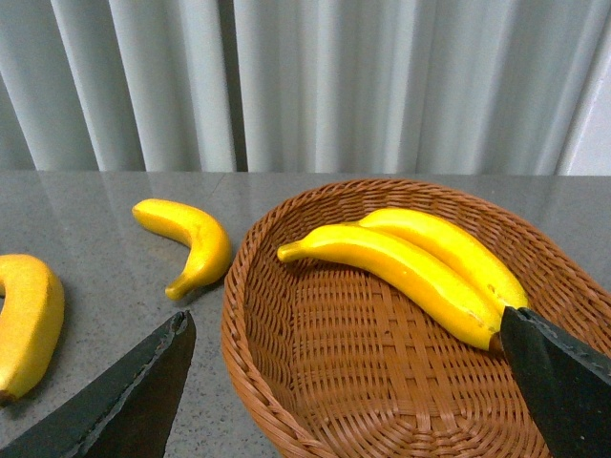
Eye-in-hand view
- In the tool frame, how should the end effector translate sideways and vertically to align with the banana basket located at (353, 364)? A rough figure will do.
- It's 3cm right and 15cm down in the gripper's frame.
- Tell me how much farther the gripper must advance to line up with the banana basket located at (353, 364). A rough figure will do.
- 12cm from the fingertips.
